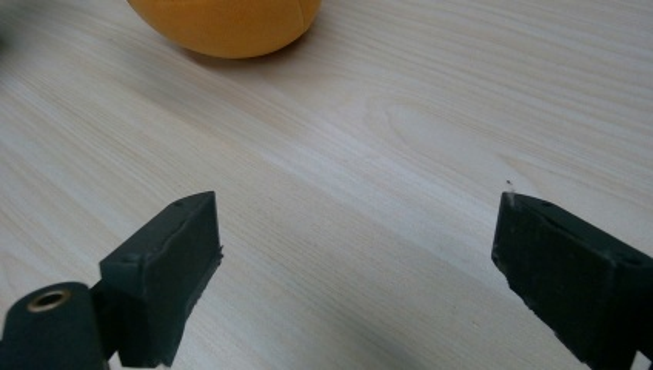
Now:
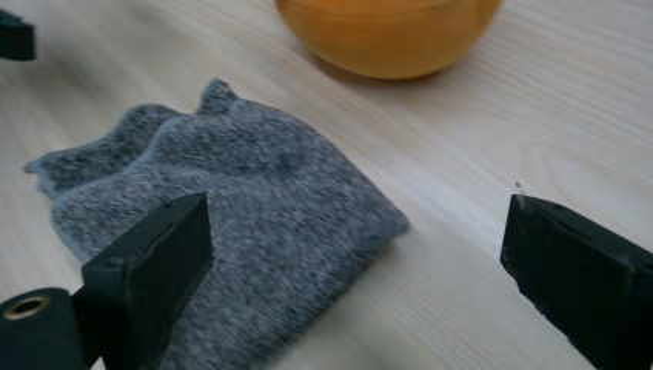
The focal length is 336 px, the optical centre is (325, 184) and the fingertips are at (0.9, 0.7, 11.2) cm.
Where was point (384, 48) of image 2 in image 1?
[219, 26]
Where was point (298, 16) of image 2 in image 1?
[140, 5]
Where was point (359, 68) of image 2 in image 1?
[211, 50]
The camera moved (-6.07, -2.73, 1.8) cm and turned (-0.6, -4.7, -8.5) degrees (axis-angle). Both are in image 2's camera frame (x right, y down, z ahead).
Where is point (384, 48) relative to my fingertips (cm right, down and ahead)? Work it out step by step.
Match in image 1: (219, 26)
Lens distortion: small
With the camera's turn undone = (219, 26) rotated by (0.6, 4.7, 8.5) degrees = (272, 13)
Disparity in x = 272 - 384 = -112 px
Pixels from centre = 272 - 325 = -53 px
Depth = (focal length × move right - pixels from centre × move ahead) / disparity = (336 × (-6.07) - (-53) × 1.8) / (-112) = (-2039.52 - (-95.4)) / (-112) = -1944.12 / (-112) = 17.4 cm
Right of the camera = (x - centre x) × depth / focal length = (384 - 325) × 17.4 / 336 = 3.1 cm
Down from the camera = (y - centre y) × depth / focal length = (48 - 184) × 17.4 / 336 = -7.0 cm
Offset = (right, down, depth) - fingertips = (3.1, -7.0, 17.4) - (0.9, 0.7, 11.2) = (2.2, -7.7, 6.2) cm
Between the fingers? no
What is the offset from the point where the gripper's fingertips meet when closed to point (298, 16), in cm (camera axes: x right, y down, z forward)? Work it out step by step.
Match in image 1: (140, 5)
Lens distortion: small
With the camera's turn undone = (140, 5) rotated by (0.6, 4.7, 8.5) degrees = (201, -15)
Disparity in x = 201 - 298 = -97 px
Pixels from centre = 201 - 325 = -124 px
Depth = (focal length × move right - pixels from centre × move ahead) / disparity = (336 × (-6.07) - (-124) × 1.8) / (-97) = (-2039.52 - (-223.2)) / (-97) = -1816.32 / (-97) = 18.7 cm
Right of the camera = (x - centre x) × depth / focal length = (298 - 325) × 18.7 / 336 = -1.5 cm
Down from the camera = (y - centre y) × depth / focal length = (16 - 184) × 18.7 / 336 = -9.3 cm
Offset = (right, down, depth) - fingertips = (-1.5, -9.3, 18.7) - (0.9, 0.7, 11.2) = (-2.4, -10.0, 7.5) cm
Between the fingers? no
